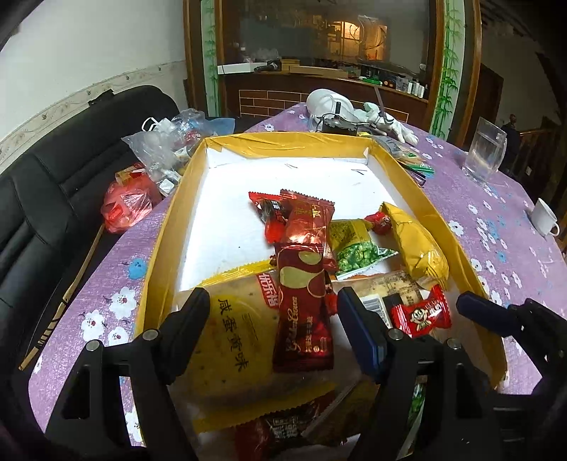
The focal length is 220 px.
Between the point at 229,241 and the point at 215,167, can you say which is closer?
the point at 229,241

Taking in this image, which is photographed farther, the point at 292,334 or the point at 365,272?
the point at 365,272

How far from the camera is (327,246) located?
15.2 cm

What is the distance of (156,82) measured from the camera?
3.560 feet

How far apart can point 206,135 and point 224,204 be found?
876 mm

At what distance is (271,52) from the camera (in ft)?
3.387

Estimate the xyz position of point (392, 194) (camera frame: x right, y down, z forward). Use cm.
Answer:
(13.7, -4.4, 22.2)

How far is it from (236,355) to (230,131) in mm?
1089

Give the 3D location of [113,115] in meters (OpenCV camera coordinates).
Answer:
(-0.766, -0.563, 0.722)

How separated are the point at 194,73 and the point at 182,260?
1.536 meters

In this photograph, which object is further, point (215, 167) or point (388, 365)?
point (215, 167)

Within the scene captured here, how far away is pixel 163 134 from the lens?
830 millimetres

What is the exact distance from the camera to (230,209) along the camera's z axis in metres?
0.214

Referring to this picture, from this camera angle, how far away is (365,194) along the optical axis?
9.38 inches

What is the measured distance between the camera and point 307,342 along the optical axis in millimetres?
107

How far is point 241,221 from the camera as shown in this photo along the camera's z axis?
0.203 meters

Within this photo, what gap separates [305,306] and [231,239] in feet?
0.316

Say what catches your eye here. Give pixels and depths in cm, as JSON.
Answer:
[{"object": "shallow yellow-rimmed box", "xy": [170, 227], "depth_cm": 15.1}, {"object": "dark red Golden Crown packet", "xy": [303, 312], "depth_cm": 11.4}, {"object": "large yellow cracker packet", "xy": [230, 340], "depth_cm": 11.1}]
